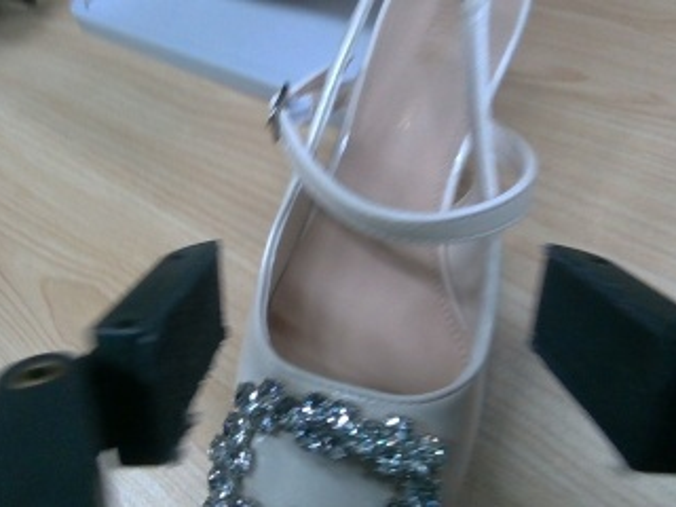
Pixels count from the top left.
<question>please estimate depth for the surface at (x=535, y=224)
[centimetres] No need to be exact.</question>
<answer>around 19 centimetres</answer>
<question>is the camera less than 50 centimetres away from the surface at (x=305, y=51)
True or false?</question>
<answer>true</answer>
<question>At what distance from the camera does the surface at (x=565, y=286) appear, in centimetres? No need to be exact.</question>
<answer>around 9 centimetres</answer>
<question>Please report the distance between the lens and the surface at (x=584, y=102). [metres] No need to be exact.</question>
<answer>around 0.22 metres</answer>
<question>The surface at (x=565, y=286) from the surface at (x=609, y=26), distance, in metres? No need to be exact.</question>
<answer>around 0.23 metres</answer>
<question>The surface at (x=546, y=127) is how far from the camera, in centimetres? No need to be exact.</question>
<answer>around 21 centimetres</answer>
